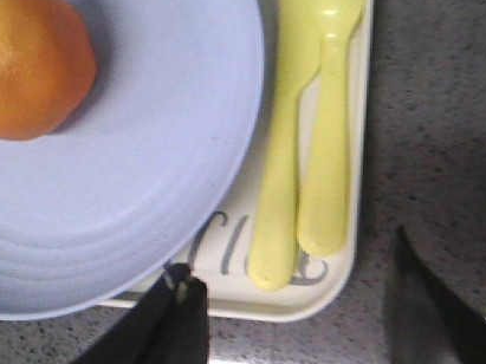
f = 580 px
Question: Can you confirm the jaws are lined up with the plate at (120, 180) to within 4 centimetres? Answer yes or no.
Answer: no

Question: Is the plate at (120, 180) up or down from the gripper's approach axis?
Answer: down

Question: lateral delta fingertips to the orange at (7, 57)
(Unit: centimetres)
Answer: left 11.7 centimetres

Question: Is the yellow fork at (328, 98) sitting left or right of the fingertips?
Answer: right

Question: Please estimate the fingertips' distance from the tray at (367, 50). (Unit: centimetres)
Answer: roughly 17.3 centimetres

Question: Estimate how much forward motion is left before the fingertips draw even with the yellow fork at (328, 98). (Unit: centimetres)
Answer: roughly 16.4 centimetres

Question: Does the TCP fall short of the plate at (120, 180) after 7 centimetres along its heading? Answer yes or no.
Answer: yes

